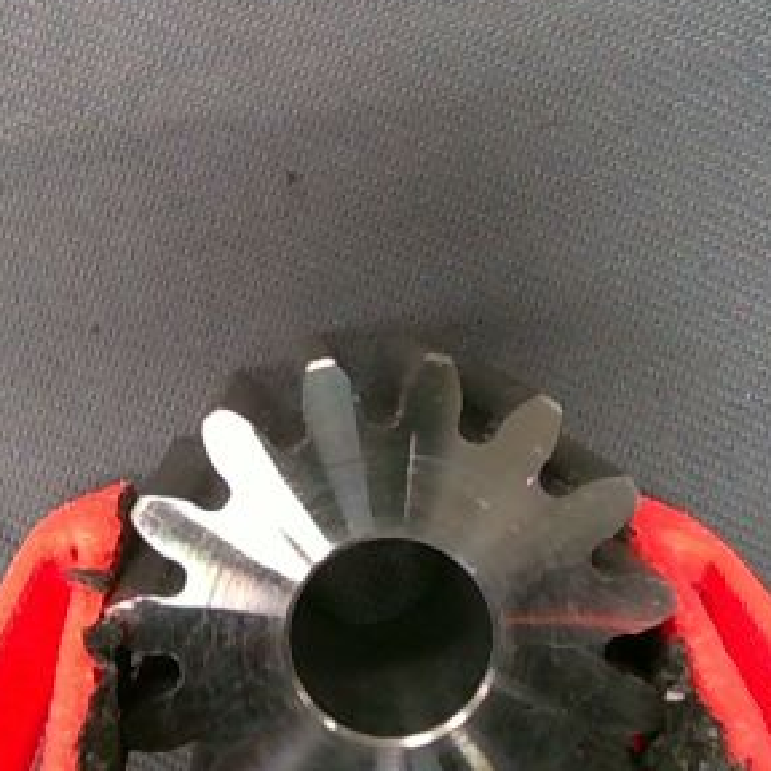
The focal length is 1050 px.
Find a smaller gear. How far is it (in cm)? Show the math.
Location: (389, 646)
Edges: (130, 635), (657, 621)
Size in pixels = sqrt((657 - 130)**2 + (635 - 621)**2) = 527 px
Real size ~ 3.8 cm
Depth = focal length * real size / size in pixels = 1050 * 3.8 / 527 = 7.6 cm
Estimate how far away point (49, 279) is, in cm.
10.5
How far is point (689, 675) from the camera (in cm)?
7.4
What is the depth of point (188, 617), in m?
0.08
